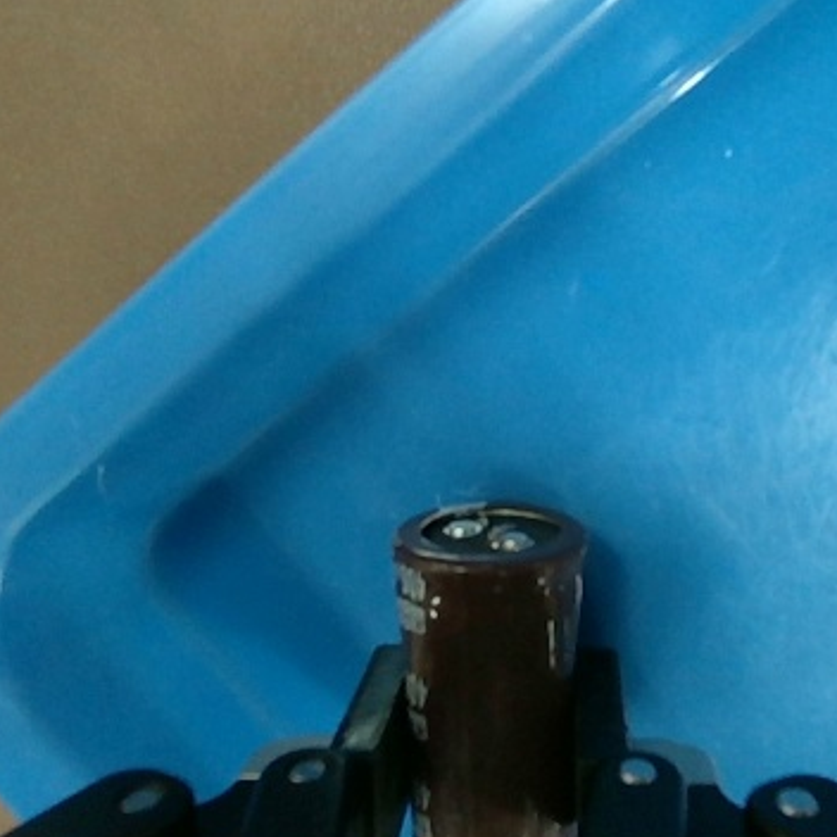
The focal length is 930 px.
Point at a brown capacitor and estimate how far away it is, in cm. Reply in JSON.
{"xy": [488, 576], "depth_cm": 12.5}
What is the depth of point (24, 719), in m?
0.14
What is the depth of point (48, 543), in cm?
13.7
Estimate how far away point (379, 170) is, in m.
0.12
